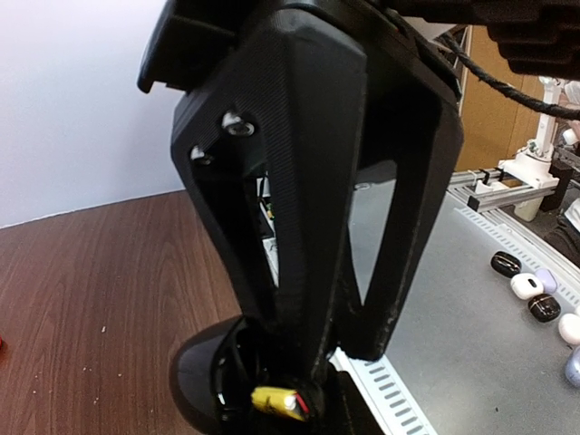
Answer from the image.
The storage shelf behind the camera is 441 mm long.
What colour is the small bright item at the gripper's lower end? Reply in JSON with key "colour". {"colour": "yellow"}
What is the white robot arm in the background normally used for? It is used for picking up and moving objects.
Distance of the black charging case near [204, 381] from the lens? About 2.6 in
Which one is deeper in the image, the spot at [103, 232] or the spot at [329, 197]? The spot at [103, 232]
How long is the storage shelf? 441 mm
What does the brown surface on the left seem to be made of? Wood or wood-effect laminate
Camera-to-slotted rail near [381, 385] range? About 10.7 in
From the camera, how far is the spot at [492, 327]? About 12.7 in
